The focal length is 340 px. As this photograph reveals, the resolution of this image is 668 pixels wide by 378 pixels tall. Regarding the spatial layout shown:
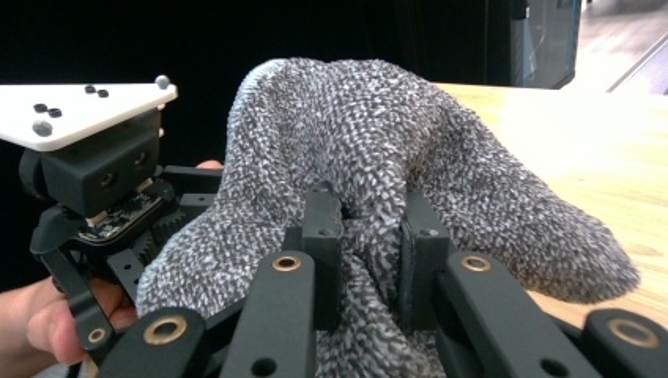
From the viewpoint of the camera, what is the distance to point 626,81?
5.252ft

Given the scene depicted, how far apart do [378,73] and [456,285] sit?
0.277 feet

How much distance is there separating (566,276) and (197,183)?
0.18 meters

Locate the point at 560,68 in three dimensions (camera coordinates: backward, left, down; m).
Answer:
(-1.638, -1.095, -0.580)

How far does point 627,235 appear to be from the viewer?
0.803 feet

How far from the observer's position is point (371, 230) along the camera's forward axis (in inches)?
3.39

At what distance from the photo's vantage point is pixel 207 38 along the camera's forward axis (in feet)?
3.27

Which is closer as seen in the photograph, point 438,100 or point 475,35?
point 438,100

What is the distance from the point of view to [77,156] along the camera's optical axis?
0.13 meters

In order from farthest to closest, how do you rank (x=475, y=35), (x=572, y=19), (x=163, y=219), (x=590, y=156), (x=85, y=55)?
(x=572, y=19) → (x=475, y=35) → (x=85, y=55) → (x=590, y=156) → (x=163, y=219)

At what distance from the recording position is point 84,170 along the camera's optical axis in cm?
12.6

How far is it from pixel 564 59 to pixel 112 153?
2.00 m

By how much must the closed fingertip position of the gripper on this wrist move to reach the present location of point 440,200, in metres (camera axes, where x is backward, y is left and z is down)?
(-0.007, -0.029, -0.002)

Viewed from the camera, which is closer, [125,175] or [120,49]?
[125,175]

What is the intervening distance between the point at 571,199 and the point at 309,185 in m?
0.28

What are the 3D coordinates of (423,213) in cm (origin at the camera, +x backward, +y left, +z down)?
(-8.6, -2.3, 0.6)

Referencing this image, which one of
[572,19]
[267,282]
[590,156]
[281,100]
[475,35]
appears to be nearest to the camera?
[267,282]

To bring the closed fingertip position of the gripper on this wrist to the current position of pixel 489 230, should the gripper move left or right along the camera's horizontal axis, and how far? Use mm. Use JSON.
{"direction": "right", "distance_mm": 41}

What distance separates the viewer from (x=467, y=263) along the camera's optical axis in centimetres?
7.3

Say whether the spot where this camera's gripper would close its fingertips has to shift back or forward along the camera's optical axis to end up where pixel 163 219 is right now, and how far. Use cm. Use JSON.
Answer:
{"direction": "forward", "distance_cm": 5.5}

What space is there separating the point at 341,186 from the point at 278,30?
1177 mm

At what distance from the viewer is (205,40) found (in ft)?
3.27

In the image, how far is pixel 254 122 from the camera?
0.396 feet

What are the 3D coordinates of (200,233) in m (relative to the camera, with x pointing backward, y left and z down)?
(-0.099, 0.038, 0.013)

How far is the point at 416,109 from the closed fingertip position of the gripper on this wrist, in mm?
38

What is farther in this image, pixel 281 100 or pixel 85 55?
pixel 85 55

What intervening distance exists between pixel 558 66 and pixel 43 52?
1.96 metres
